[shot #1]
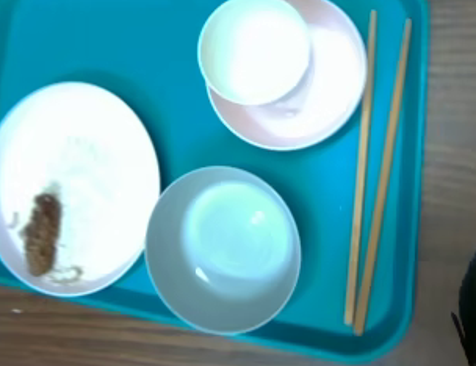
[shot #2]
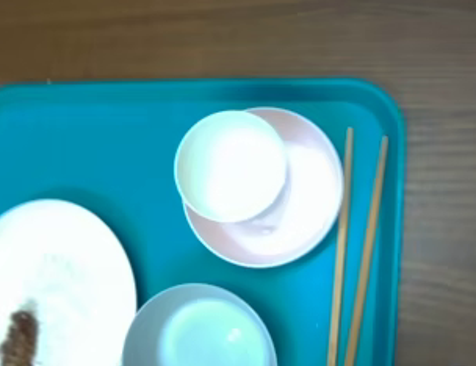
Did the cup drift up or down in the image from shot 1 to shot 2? Down.
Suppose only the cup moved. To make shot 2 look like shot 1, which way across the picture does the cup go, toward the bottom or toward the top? Toward the top.
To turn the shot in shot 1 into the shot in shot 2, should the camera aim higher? Yes.
